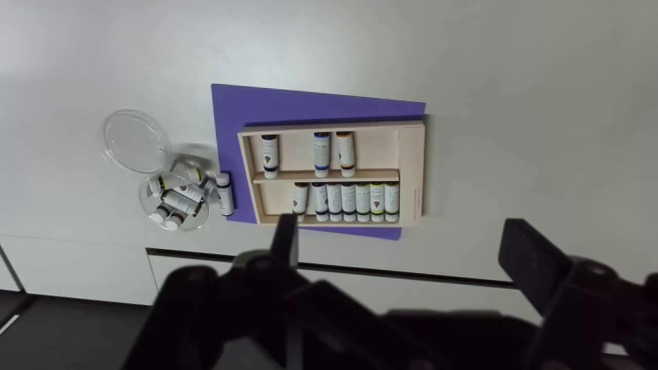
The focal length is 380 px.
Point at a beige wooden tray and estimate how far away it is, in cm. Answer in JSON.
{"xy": [389, 142], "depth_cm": 59.6}
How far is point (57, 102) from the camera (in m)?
0.62
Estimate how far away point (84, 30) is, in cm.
55.9
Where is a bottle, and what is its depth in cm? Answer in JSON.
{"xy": [270, 139], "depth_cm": 59.1}
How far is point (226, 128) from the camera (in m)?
0.62
